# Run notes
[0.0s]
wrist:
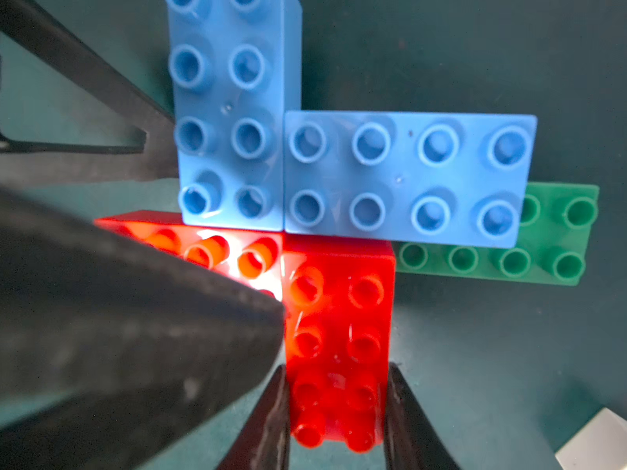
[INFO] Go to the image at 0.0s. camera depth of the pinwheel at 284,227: 8 cm
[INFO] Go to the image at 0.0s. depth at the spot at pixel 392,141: 7 cm
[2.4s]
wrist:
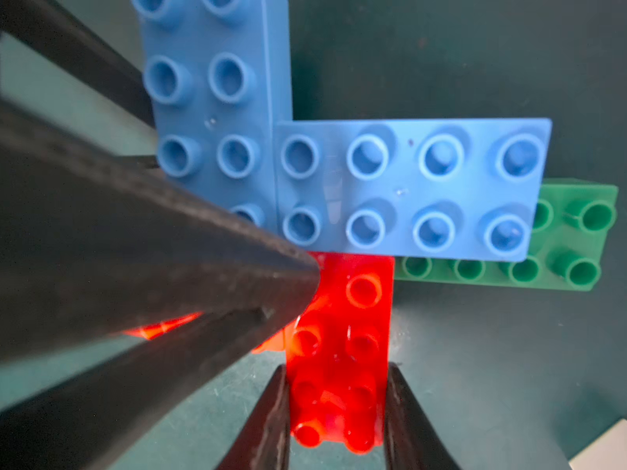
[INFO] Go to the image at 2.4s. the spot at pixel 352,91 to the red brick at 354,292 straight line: 7 cm
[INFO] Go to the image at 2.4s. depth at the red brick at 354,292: 8 cm
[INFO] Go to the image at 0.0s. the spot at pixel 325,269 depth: 8 cm
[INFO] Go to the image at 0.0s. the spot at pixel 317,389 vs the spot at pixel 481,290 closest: the spot at pixel 317,389
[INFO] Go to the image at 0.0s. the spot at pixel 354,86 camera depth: 11 cm
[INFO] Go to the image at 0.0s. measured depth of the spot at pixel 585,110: 9 cm
